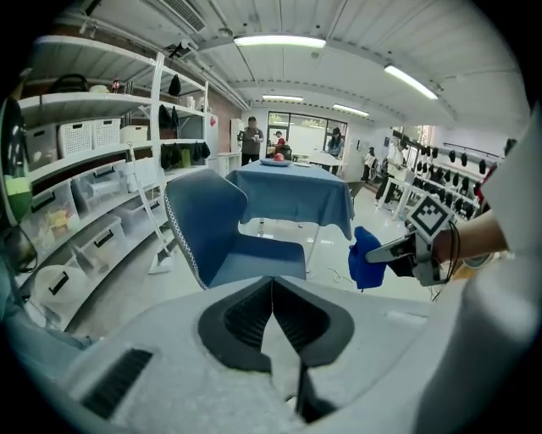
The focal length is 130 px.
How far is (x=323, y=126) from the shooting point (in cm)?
433.3

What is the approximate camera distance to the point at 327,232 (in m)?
1.525

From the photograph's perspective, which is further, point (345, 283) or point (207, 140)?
point (207, 140)

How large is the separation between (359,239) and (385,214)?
3070mm

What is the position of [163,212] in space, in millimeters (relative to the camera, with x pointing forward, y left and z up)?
(1159, 1190, 30)

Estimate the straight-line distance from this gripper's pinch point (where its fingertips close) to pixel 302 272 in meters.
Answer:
0.487

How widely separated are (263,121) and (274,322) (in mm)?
5846

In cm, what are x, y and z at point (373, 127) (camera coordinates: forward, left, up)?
(392.9, -438.5, 374.6)

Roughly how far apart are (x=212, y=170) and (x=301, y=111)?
219.63 inches

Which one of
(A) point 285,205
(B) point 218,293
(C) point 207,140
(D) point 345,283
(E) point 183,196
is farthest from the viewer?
(C) point 207,140

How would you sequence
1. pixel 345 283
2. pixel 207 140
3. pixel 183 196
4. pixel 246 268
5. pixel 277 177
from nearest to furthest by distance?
pixel 183 196 < pixel 246 268 < pixel 277 177 < pixel 345 283 < pixel 207 140

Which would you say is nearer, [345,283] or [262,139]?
[345,283]

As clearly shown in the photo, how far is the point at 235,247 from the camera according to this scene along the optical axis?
0.631m

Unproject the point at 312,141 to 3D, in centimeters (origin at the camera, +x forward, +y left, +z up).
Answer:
(463.3, -168.9, 296.8)

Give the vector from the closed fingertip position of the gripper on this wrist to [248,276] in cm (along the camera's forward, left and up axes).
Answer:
(38.3, 10.2, -20.2)

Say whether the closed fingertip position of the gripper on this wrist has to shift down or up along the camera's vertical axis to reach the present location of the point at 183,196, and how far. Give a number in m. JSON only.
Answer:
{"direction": "up", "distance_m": 0.110}

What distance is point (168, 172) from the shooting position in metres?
1.312

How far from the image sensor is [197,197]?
0.400 m

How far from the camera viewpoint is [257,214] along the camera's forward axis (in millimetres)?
795

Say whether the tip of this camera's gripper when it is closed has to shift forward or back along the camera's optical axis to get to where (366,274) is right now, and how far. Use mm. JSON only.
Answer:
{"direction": "forward", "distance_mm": 118}

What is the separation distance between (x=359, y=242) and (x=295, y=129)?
5580 mm

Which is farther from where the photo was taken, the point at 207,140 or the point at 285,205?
the point at 207,140

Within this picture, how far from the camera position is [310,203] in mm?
706

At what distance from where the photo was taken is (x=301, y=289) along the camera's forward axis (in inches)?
3.23

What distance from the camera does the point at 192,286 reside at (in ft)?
2.610

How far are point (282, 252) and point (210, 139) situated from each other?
2.286 meters

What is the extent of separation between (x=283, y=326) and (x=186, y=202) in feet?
1.307
